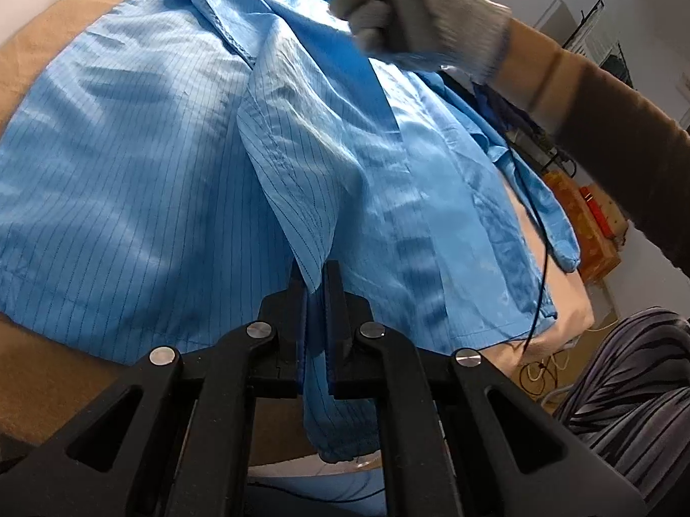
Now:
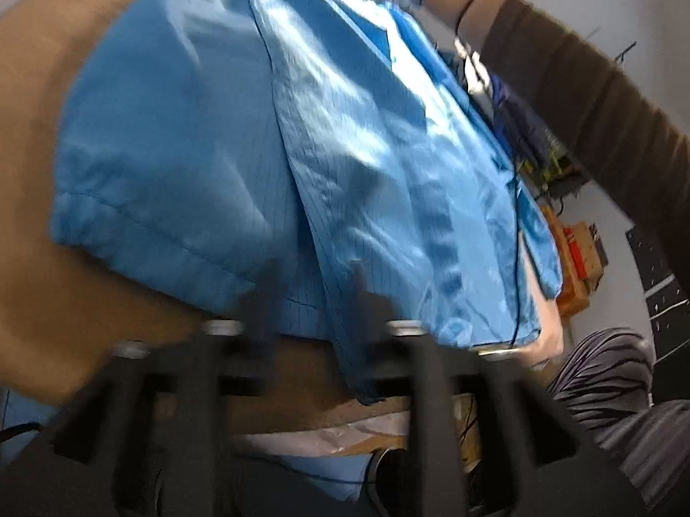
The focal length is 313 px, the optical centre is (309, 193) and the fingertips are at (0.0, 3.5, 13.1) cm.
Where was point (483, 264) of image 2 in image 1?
[472, 257]
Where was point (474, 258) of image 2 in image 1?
[458, 253]
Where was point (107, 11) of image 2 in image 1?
[25, 87]
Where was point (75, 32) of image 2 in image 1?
out of view
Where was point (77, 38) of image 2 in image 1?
out of view
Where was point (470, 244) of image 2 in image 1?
[452, 237]
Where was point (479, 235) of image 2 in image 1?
[465, 225]
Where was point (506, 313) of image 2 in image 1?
[510, 304]
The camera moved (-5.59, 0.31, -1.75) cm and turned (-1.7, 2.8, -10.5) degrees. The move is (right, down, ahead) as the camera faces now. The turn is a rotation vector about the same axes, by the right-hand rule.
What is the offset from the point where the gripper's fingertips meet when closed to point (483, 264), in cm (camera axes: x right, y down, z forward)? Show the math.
Match in image 1: (472, 257)
Lens distortion: too large to triangulate
Depth by eye ≈ 27.0 cm
Right of the camera ≈ 17.2 cm
Down from the camera ≈ 7.1 cm
From the fingertips = (right, down, depth) - fingertips = (17.2, 7.1, 27.0) - (0.0, 3.5, 13.1) = (17.2, 3.6, 13.9) cm
Between the fingers? no
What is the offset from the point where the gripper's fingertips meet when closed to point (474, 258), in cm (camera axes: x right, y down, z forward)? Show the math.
Match in image 1: (458, 253)
Lens distortion: too large to triangulate
Depth by eye ≈ 25.9 cm
Right of the camera ≈ 15.4 cm
Down from the camera ≈ 6.2 cm
From the fingertips = (right, down, depth) - fingertips = (15.4, 6.2, 25.9) - (0.0, 3.5, 13.1) = (15.4, 2.7, 12.8) cm
Between the fingers? no
